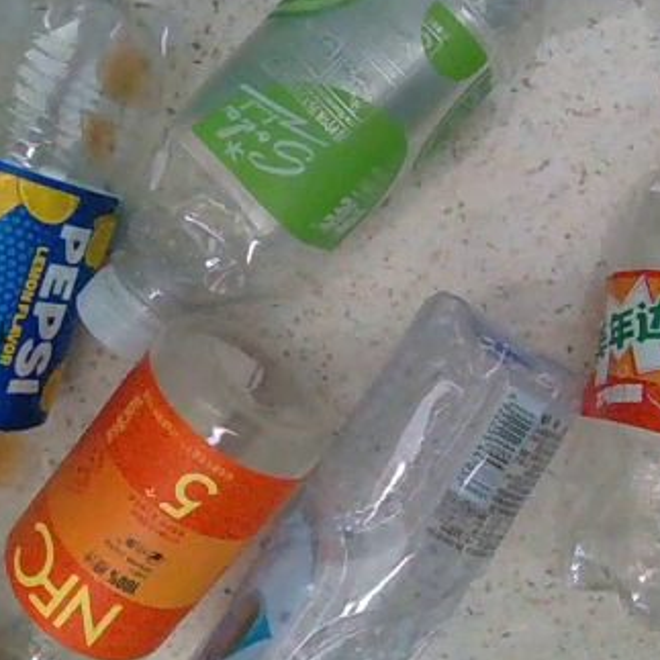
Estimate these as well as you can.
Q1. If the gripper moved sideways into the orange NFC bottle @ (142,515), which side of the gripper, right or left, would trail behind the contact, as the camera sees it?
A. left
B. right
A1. B. right

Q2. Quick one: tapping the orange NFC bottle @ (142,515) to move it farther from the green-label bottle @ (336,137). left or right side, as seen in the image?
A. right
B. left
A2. A. right

